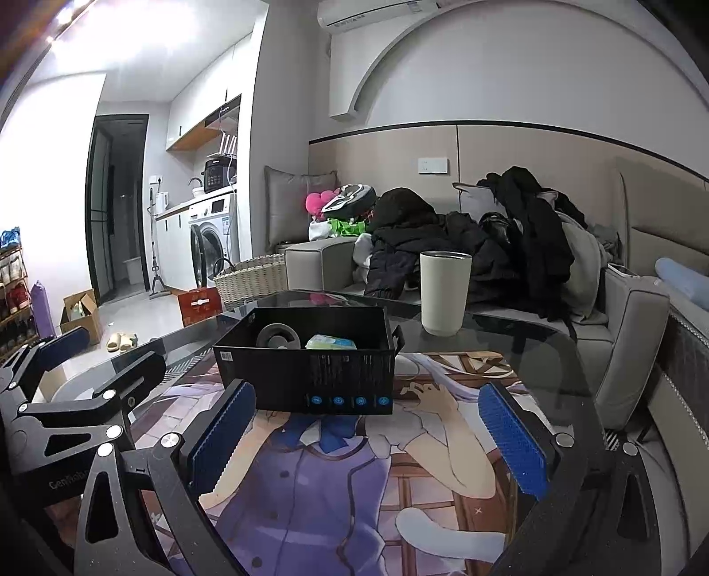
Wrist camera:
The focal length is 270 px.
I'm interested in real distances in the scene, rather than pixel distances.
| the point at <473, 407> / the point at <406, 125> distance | 156.4 cm. |
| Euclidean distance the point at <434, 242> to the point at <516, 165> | 70.9 cm. |
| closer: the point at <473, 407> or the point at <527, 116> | The point at <473, 407>. |
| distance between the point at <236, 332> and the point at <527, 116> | 159.1 cm. |
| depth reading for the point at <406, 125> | 130.3 cm. |
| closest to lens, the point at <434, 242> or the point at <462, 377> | The point at <462, 377>. |
